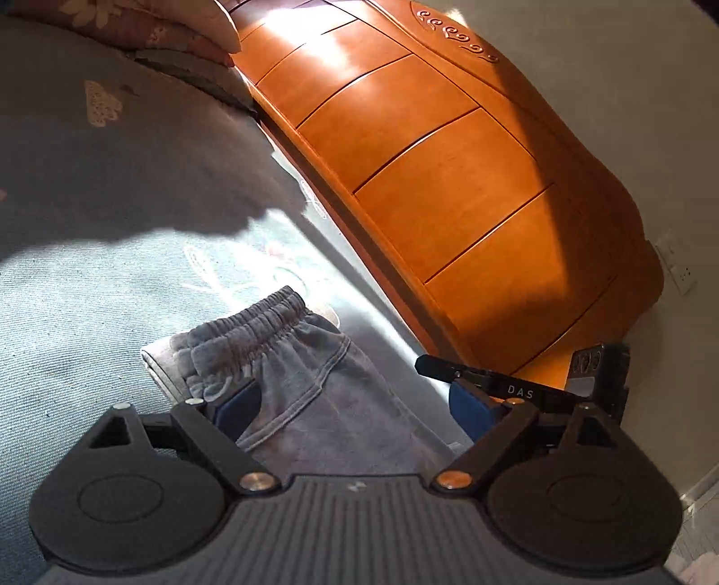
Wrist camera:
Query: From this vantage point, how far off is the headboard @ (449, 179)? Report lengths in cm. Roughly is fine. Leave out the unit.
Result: 66
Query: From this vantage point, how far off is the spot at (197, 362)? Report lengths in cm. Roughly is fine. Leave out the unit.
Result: 17
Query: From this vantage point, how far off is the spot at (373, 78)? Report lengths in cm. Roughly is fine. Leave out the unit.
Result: 73
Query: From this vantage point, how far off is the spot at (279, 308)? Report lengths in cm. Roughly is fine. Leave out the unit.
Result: 25
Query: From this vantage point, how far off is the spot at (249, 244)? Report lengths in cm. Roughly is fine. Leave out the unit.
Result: 39
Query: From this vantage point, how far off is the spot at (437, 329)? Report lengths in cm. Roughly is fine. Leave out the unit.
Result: 66
